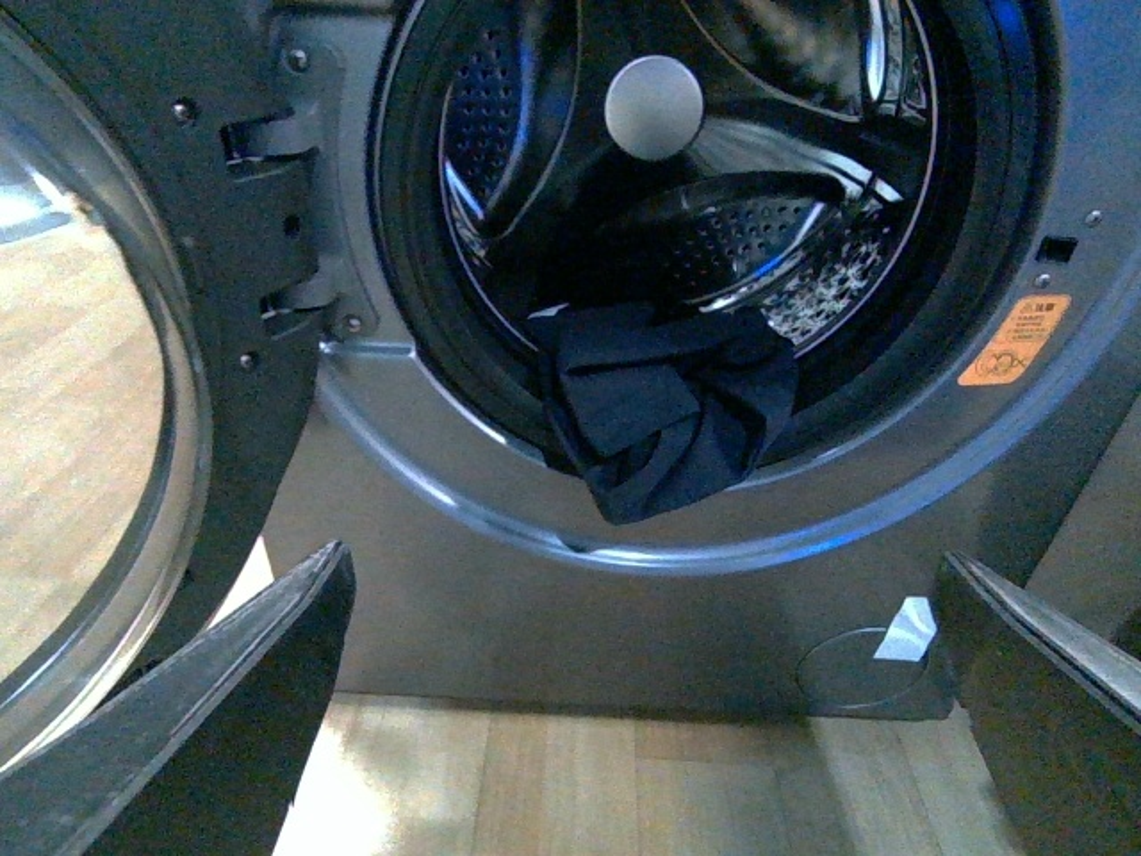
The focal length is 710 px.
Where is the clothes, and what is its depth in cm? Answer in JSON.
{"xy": [664, 416], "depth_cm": 47.4}
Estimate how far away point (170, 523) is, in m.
0.310
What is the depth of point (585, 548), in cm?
53.8
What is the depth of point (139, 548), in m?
0.313
